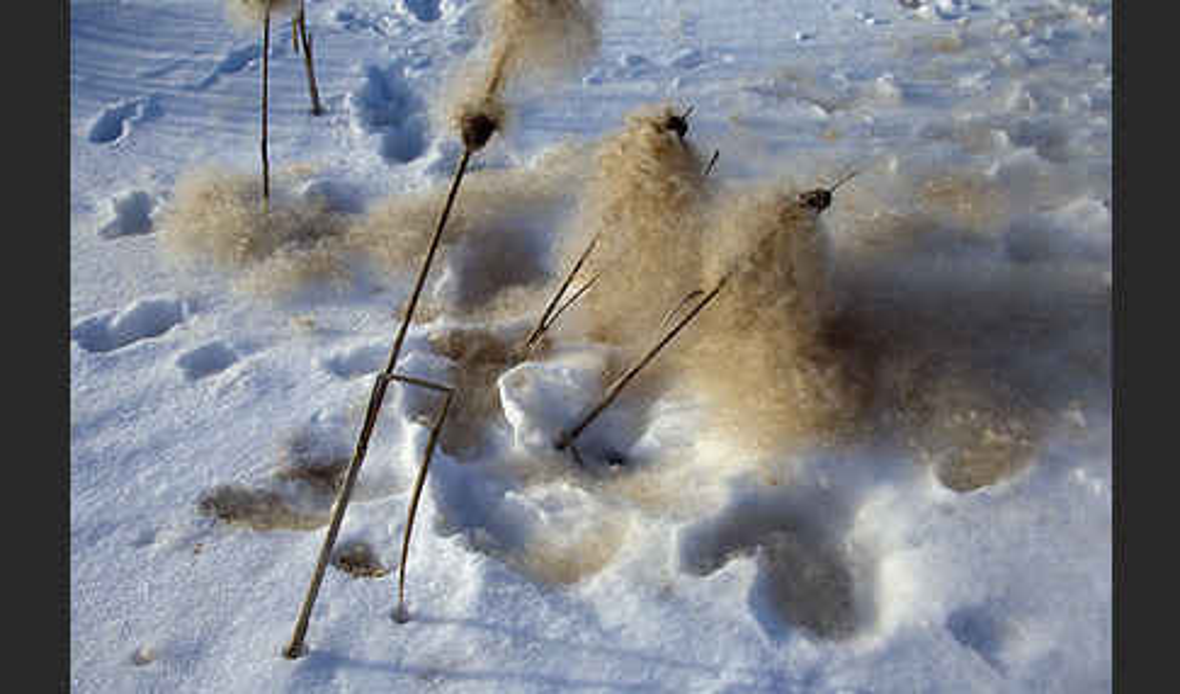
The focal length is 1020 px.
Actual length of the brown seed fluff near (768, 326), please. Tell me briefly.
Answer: Around 20.2 centimetres long.
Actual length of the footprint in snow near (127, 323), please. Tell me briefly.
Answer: Around 11.0 centimetres long.
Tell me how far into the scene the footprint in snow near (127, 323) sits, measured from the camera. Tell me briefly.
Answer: Roughly 98.7 centimetres.
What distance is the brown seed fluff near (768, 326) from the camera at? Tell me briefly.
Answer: The camera is 77.2 centimetres from the brown seed fluff near (768, 326).
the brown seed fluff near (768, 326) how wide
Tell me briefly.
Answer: It's about 11.3 centimetres across.
